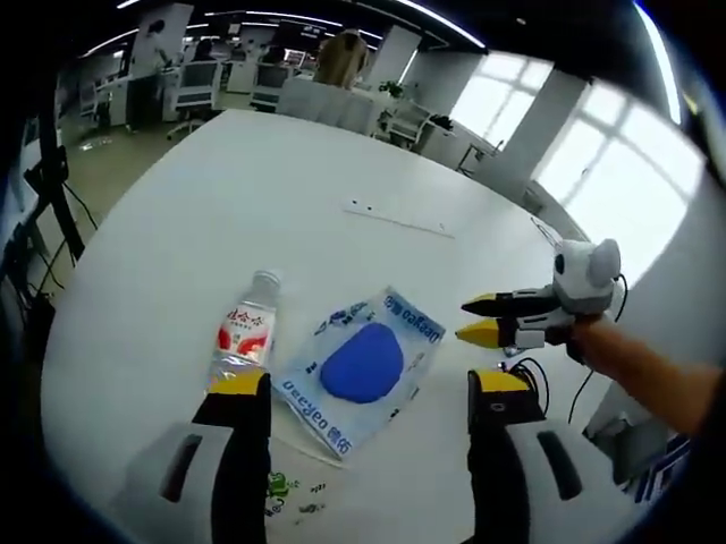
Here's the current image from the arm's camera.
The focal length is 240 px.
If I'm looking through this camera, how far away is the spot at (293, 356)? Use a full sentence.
In this image, the depth of the spot at (293, 356) is roughly 23.5 centimeters.
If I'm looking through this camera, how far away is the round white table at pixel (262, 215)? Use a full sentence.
In this image, the depth of the round white table at pixel (262, 215) is roughly 35.4 centimeters.
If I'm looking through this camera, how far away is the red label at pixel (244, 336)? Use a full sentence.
In this image, the depth of the red label at pixel (244, 336) is roughly 17.4 centimeters.
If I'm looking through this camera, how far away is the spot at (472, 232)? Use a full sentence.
In this image, the depth of the spot at (472, 232) is roughly 63.0 centimeters.
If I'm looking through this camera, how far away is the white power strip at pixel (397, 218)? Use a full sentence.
In this image, the depth of the white power strip at pixel (397, 218) is roughly 50.9 centimeters.
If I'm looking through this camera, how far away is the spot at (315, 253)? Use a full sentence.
In this image, the depth of the spot at (315, 253) is roughly 34.8 centimeters.
